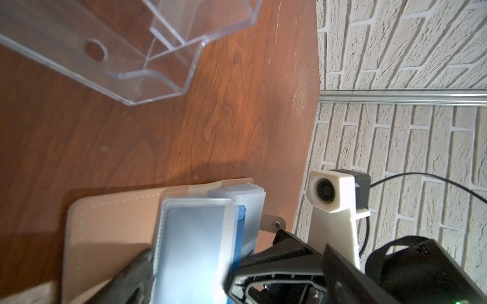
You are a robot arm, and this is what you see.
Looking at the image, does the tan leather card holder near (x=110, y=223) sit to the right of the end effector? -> no
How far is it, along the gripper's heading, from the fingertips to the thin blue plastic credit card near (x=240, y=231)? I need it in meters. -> 0.033m
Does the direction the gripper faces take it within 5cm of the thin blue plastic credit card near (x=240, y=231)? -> yes
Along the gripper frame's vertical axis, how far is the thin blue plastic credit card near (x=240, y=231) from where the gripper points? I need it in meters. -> down by 0.022m
